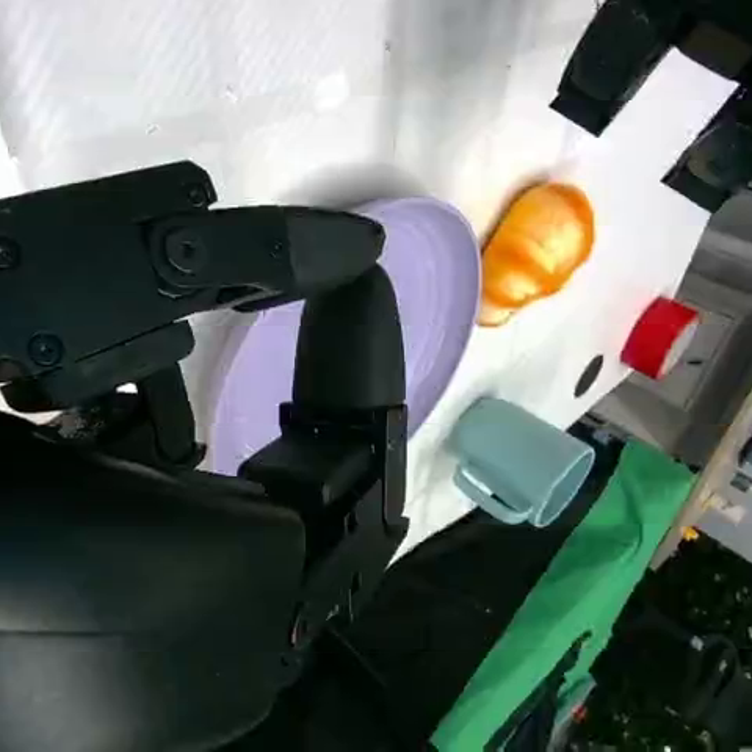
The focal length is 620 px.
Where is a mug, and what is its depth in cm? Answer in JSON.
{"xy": [522, 461], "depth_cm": 47.7}
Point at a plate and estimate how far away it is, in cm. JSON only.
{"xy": [433, 312], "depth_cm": 37.7}
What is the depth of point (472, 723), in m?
0.827
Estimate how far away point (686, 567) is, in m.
4.082
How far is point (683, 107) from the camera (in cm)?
49.6
